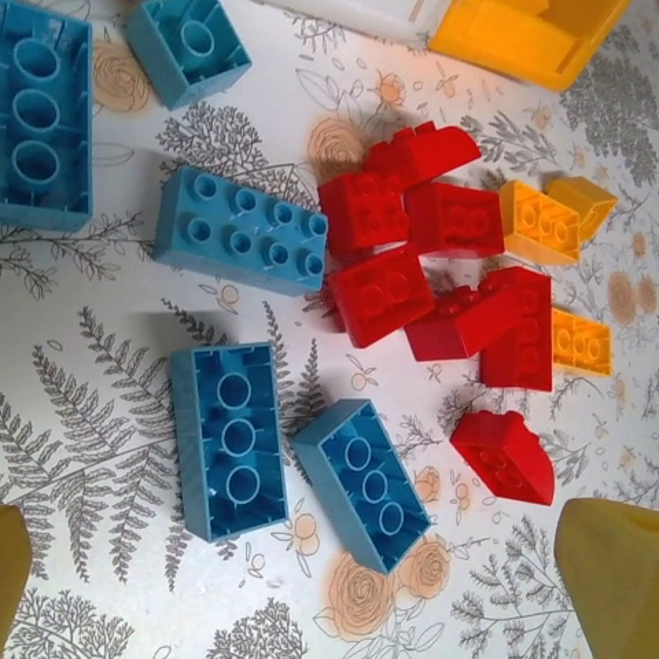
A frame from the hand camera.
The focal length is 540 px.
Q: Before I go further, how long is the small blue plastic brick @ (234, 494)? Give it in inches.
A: 2.5 inches
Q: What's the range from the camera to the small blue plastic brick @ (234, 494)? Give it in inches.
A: 7.3 inches
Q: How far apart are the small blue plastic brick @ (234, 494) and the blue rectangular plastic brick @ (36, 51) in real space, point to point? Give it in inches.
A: 6.1 inches
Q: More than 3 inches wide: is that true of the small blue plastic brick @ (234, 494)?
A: no
